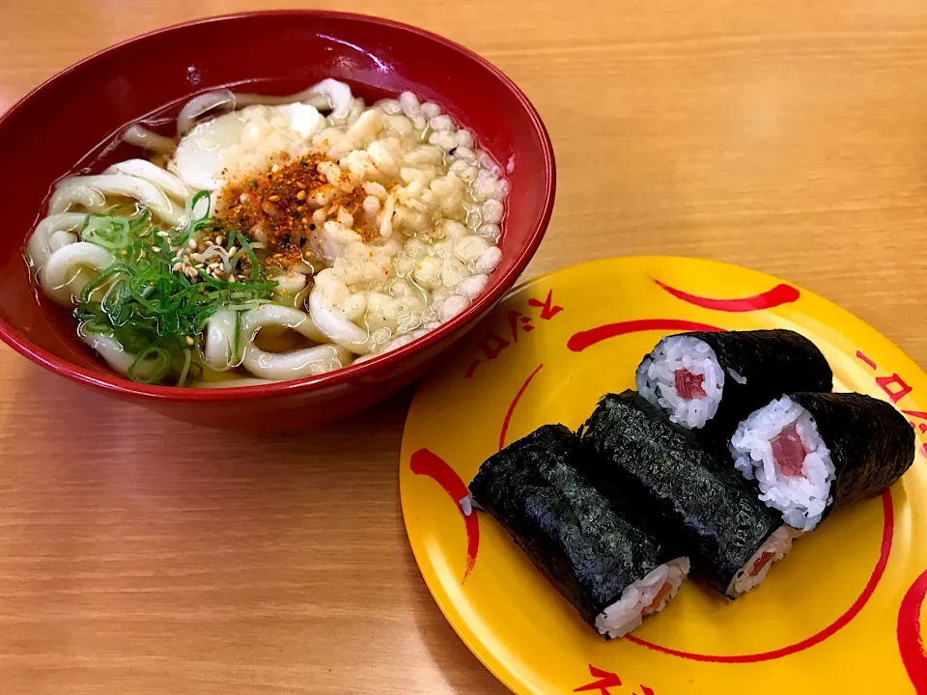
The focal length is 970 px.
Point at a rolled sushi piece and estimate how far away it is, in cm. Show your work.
Pixel: (577, 533)
Opposite edges: (500, 452), (653, 612)
Size in the image = √((653 - 500)² + (612 - 452)²) = 221 px
Physical size ≈ 4.7 cm
Depth = focal length · physical size / size in the image = 970 · 4.7 / 221 = 20.6 cm
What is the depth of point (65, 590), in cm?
21.1
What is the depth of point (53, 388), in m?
0.241
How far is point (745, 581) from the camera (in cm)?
20.5
